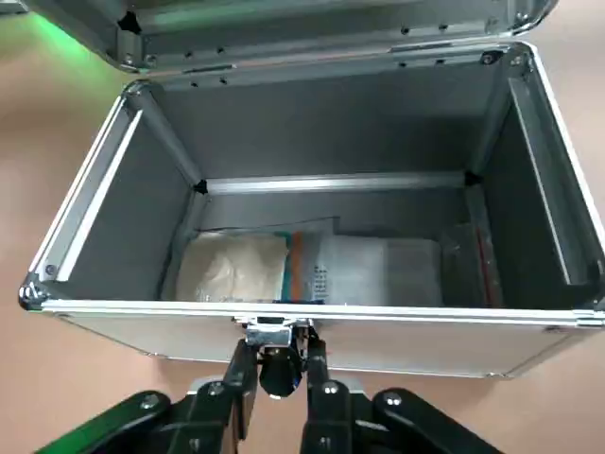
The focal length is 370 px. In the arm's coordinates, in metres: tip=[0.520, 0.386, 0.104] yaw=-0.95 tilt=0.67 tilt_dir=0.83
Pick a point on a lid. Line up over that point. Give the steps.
Lid: pixel (142, 35)
Where the gripper would land: (283, 356)
Offset right in the picture ≈ -0.091 m
Offset up in the picture ≈ 0.196 m
Picture right, in the arm's axes = (cos(yaw), sin(yaw)) = (cos(-0.95), sin(-0.95)) = (0.582, -0.813)
Picture up, in the arm's axes = (-sin(yaw), cos(yaw)) = (0.813, 0.582)
Move = offset right · picture right + offset up · picture up = -0.091 · (0.582, -0.813) + 0.196 · (0.813, 0.582) = (0.106, 0.188) m
New position = tip + move = (0.520, 0.386) + (0.106, 0.188) = (0.626, 0.574) m
Length of the move = √(0.106² + 0.188²) = 0.216 m
Already lined up (within 0.02 m)? 0.216 ≥ 0.02, so no
